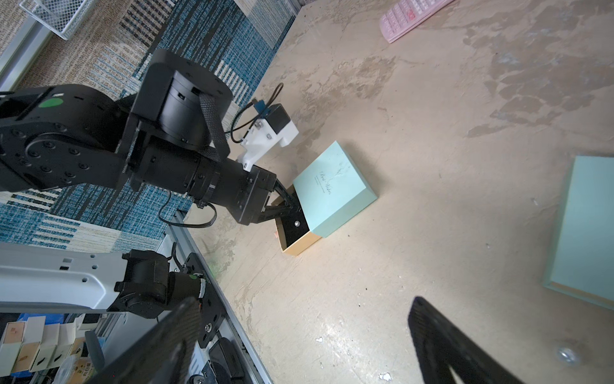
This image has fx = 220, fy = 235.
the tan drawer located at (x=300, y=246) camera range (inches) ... 12.7
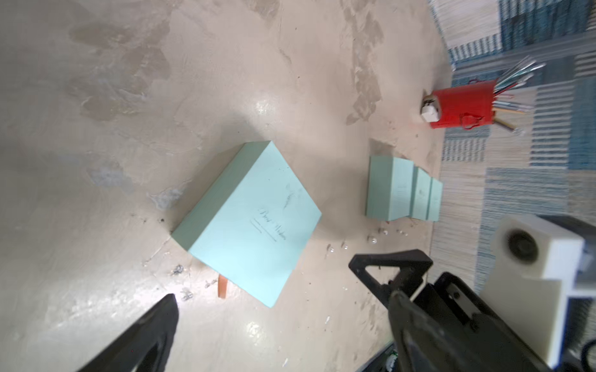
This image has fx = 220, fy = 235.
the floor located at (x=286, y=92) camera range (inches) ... 8.2
